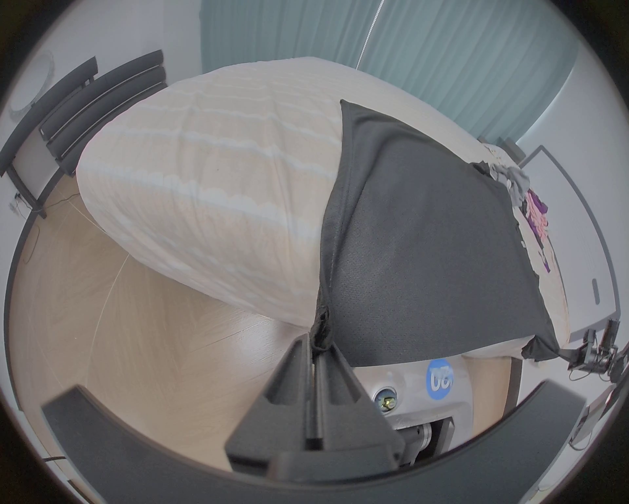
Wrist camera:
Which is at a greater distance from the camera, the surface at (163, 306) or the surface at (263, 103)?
The surface at (163, 306)

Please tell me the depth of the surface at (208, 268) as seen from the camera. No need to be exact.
About 198 millimetres

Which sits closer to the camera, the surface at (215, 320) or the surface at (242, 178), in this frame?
The surface at (242, 178)

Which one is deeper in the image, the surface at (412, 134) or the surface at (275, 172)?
The surface at (412, 134)

